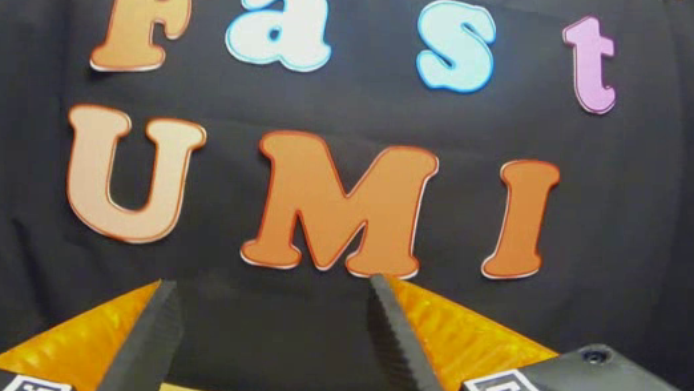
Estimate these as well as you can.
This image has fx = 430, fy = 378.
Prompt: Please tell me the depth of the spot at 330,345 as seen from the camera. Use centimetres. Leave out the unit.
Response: 82.0

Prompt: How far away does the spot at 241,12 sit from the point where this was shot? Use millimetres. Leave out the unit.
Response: 766

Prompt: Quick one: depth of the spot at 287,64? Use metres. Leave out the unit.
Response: 0.771

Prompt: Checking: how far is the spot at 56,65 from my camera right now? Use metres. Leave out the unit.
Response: 0.706

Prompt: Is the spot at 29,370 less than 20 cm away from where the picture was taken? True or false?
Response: True

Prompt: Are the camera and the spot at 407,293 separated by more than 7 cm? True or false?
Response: True

